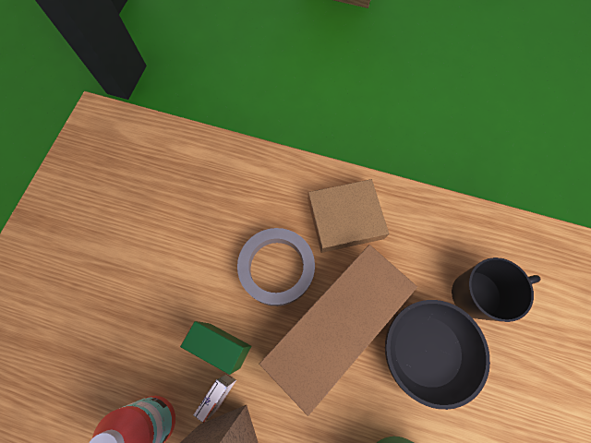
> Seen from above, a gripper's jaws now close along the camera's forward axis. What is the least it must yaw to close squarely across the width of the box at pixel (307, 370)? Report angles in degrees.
46 degrees
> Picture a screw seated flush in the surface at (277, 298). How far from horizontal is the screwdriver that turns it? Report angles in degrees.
90 degrees
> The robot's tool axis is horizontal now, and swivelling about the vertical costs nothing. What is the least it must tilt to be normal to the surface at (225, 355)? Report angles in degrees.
90 degrees
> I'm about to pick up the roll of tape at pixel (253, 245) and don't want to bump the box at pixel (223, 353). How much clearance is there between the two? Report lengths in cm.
6 centimeters
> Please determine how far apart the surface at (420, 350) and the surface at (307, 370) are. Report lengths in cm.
16 centimeters
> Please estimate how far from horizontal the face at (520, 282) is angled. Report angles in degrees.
85 degrees
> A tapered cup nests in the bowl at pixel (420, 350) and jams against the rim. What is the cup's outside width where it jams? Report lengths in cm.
12 centimeters
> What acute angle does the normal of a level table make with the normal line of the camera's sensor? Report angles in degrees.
18 degrees
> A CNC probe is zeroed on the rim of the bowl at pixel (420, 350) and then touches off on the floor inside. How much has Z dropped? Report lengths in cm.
3 centimeters
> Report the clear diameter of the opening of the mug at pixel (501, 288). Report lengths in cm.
7 centimeters
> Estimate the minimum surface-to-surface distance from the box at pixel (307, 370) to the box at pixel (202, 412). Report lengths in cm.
4 centimeters
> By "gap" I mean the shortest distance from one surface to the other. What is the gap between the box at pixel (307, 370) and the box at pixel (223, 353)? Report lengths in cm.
2 centimeters
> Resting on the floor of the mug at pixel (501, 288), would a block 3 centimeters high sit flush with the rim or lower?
yes
